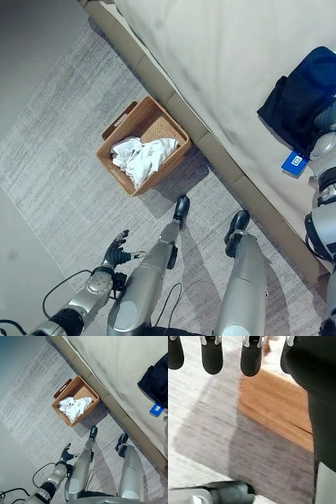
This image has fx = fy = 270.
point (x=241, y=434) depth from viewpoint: 611 mm.
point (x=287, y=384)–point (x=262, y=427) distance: 226 mm.
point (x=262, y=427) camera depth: 626 mm.
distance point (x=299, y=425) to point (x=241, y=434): 145 mm.
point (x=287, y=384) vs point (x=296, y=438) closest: Point (x=287, y=384).
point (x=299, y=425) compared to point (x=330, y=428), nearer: Point (x=330, y=428).
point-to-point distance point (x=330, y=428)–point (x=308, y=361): 17 mm.
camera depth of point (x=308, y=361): 62 mm.
